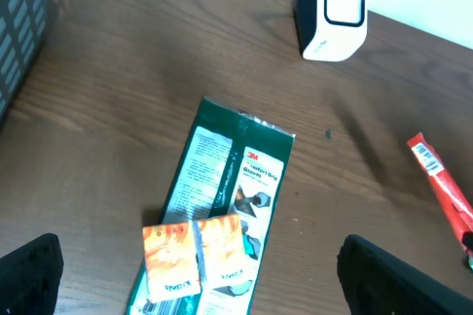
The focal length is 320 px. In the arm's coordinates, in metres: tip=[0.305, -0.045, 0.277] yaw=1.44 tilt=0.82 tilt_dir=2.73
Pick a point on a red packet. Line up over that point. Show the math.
Red packet: pixel (464, 221)
Where the gripper would land: (124, 246)
Error right in the picture ≈ 0.316 m
Error up in the picture ≈ 0.027 m
Picture right, in the arm's axes = (cos(yaw), sin(yaw)) = (cos(1.44), sin(1.44)) = (0.130, 0.991)
Picture up, in the arm's axes = (-sin(yaw), cos(yaw)) = (-0.991, 0.130)
Move = error right × picture right + error up × picture up = 0.316 × (0.130, 0.991) + 0.027 × (-0.991, 0.130) = (0.014, 0.317) m
Target = tip + move = (0.305, -0.045) + (0.014, 0.317) = (0.319, 0.272) m
Distance to move = √(0.014² + 0.317²) = 0.317 m
Lined up already (within 0.02 m)? 0.317 ≥ 0.02, so no
